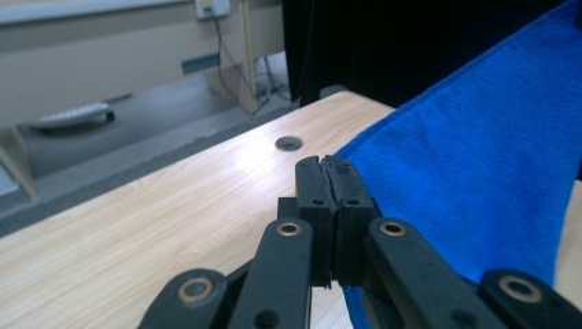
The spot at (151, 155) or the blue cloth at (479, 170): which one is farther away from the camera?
The spot at (151, 155).
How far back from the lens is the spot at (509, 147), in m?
Approx. 0.178 metres.
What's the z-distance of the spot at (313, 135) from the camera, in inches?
Approx. 21.9 inches.
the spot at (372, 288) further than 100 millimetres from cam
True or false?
False.
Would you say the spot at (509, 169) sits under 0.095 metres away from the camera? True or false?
False.
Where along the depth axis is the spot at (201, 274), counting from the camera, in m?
Approx. 0.060 metres.
